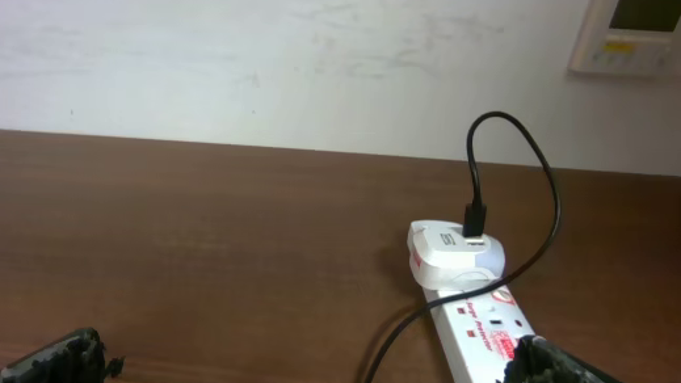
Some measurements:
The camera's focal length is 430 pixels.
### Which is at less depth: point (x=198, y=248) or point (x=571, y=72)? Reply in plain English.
Point (x=198, y=248).

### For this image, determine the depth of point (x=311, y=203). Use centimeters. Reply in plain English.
Its depth is about 49.2 cm.

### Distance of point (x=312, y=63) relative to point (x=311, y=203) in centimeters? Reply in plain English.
20.1 cm or so.

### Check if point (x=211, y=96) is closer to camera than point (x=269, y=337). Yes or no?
no

